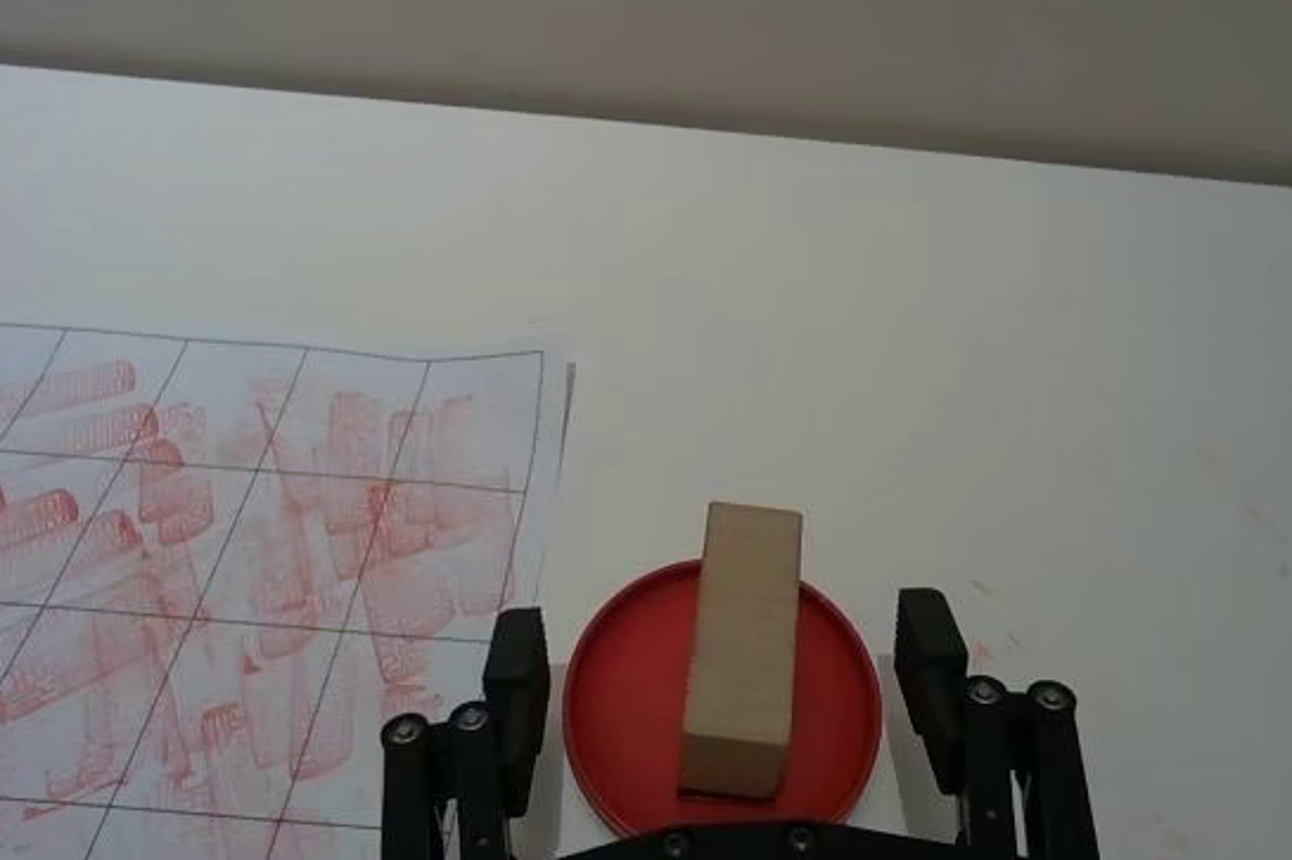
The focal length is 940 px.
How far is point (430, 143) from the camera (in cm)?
29.4
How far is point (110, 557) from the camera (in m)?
0.21
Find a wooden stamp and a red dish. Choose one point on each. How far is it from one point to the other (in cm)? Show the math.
Wooden stamp: pixel (745, 640), depth ≈ 17.0 cm
Red dish: pixel (617, 711), depth ≈ 19.1 cm
Offset in the image plane ≈ 3.2 cm
Depth offset = 19.1 − 17.0 = 2.1 cm
Distance = √(offset in the image plane² + depth offset²) = √(3.2² + 2.1²) = 3.8 cm
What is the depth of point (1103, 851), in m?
0.19
